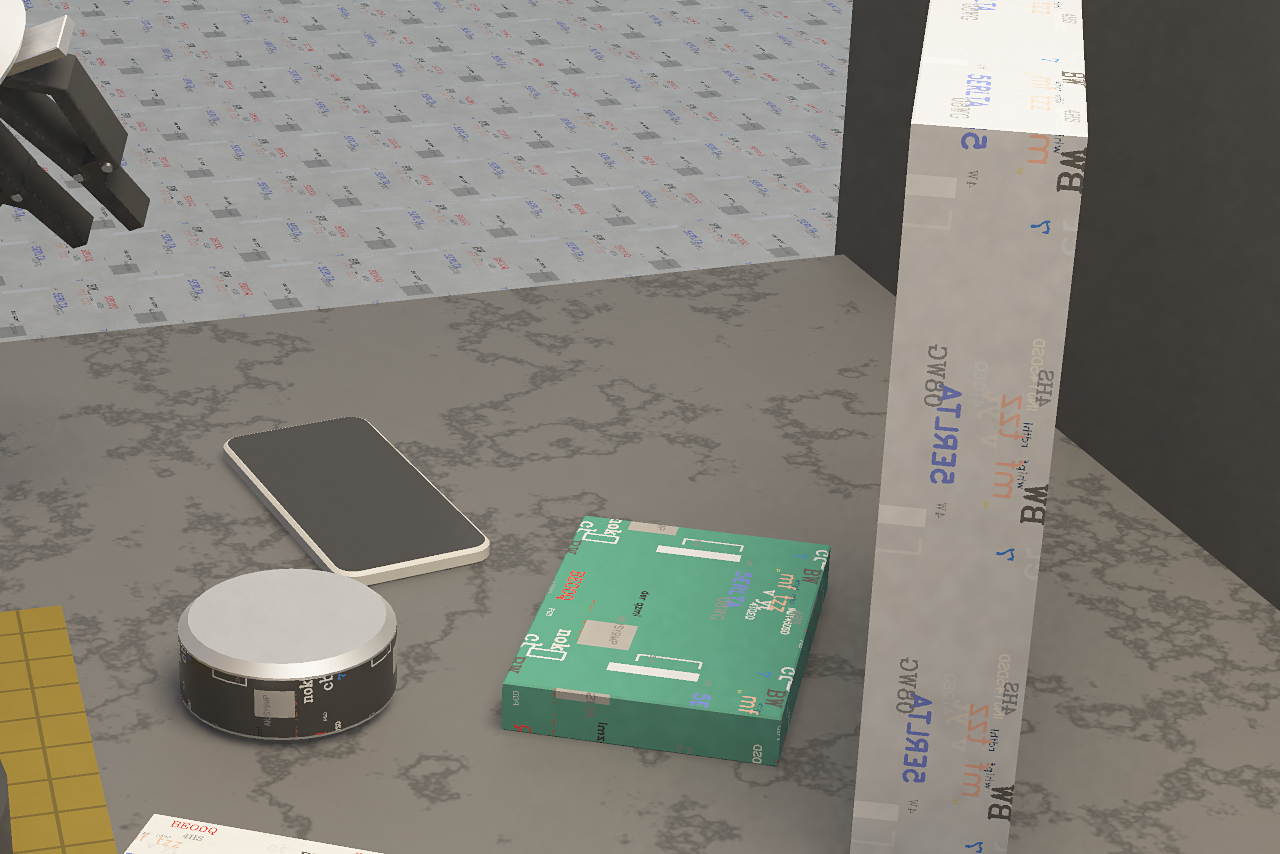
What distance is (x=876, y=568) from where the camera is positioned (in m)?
0.870

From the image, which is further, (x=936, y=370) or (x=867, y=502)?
(x=867, y=502)

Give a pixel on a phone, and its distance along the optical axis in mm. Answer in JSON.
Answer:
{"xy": [355, 501], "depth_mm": 1164}

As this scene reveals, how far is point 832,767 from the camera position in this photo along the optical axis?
0.991 meters

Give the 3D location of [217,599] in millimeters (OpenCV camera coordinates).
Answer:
(-167, 68, 1021)

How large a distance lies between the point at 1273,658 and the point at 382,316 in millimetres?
528

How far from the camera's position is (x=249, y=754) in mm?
984

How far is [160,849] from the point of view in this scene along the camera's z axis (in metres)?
0.924

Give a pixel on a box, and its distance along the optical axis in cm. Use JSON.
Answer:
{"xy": [670, 641], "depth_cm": 103.1}

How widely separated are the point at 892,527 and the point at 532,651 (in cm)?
20.9

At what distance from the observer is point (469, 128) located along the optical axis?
435.5 cm

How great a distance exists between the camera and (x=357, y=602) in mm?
1023

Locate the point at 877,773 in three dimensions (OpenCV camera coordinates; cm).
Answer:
(8.3, 12.1, 90.2)

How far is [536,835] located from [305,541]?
0.240m

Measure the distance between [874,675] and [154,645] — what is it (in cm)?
32.6

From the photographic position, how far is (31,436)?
1.233m

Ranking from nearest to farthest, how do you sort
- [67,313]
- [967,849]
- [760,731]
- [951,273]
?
[951,273], [967,849], [760,731], [67,313]

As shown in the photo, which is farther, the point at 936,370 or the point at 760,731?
the point at 760,731

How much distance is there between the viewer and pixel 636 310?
140.6cm
